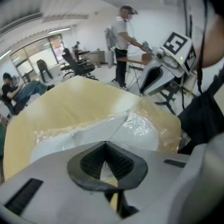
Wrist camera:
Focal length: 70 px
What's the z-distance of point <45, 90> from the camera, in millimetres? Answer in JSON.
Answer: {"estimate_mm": 1152}
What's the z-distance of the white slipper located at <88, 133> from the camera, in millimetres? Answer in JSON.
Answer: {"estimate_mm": 146}
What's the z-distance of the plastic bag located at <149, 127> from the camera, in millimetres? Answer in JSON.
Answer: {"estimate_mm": 158}
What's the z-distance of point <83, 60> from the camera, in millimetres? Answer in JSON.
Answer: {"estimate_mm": 1566}
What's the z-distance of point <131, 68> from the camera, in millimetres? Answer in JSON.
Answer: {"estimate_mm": 2539}
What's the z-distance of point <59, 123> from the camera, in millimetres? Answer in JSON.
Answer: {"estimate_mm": 159}
